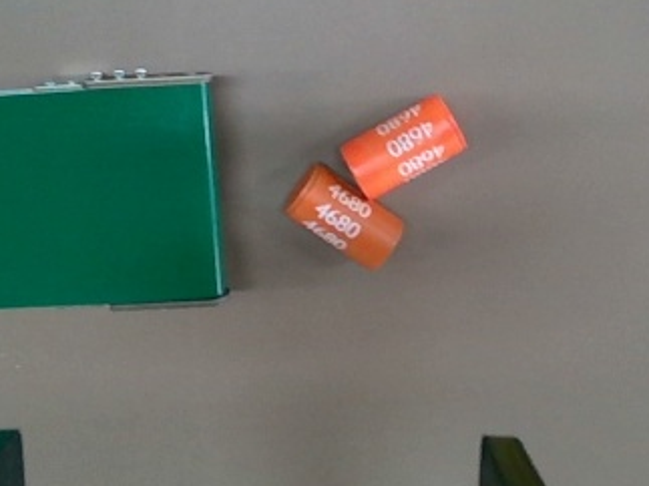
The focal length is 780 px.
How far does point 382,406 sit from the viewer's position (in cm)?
66.0

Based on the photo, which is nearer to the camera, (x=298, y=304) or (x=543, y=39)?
(x=543, y=39)

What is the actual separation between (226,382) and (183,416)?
4.7 centimetres

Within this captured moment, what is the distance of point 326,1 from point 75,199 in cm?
22.5

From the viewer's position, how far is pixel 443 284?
0.626 m

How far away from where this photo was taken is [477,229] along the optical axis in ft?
2.006

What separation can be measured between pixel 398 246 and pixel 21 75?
31.3 centimetres

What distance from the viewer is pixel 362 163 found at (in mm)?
555

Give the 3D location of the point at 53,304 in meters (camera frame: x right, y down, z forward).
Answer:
(-0.188, 0.042, 0.541)

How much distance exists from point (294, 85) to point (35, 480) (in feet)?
1.318

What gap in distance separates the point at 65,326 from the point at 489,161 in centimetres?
35.8

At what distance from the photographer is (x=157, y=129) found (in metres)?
0.506

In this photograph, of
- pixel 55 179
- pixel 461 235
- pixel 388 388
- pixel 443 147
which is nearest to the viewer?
pixel 55 179

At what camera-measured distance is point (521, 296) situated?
631 mm

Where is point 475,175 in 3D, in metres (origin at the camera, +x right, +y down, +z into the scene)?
(0.115, -0.052, 0.597)

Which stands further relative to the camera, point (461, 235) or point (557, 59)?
point (461, 235)

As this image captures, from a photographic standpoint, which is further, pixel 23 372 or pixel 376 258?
pixel 23 372

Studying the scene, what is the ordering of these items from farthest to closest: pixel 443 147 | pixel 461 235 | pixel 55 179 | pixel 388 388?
pixel 388 388 → pixel 461 235 → pixel 443 147 → pixel 55 179

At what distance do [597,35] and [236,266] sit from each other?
1.063 ft

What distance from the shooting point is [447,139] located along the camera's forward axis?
55.5cm

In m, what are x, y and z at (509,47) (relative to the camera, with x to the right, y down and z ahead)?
(0.136, -0.145, 0.564)

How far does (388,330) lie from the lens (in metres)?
0.637

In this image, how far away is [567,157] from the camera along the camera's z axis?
593mm
